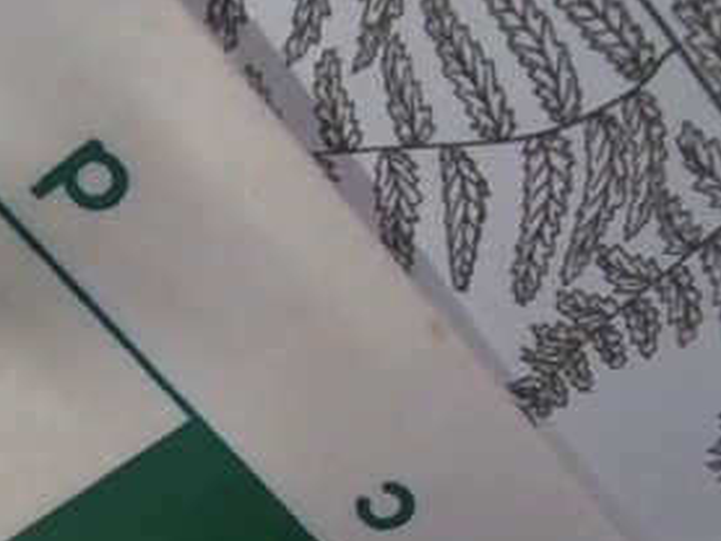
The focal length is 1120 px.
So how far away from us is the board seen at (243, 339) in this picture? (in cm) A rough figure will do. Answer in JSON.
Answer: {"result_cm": 9}
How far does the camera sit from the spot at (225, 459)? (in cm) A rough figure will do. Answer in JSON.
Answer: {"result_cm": 9}
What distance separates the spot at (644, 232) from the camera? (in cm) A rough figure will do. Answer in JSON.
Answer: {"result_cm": 9}
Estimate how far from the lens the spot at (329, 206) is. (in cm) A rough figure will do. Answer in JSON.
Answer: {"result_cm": 8}
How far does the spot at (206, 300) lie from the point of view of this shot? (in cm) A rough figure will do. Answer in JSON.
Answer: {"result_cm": 9}
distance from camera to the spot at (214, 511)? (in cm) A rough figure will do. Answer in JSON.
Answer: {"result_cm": 9}
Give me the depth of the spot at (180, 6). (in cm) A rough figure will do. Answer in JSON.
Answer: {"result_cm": 8}
